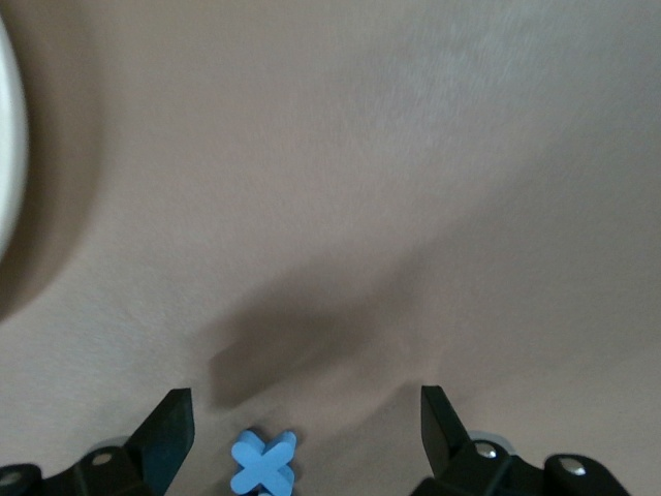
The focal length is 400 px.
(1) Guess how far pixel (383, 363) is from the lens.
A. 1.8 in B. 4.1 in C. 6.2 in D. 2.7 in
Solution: C.
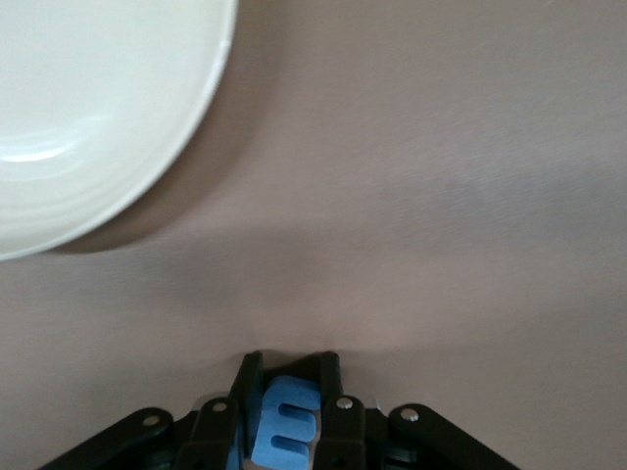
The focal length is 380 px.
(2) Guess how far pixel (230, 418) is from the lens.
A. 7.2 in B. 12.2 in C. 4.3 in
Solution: C.
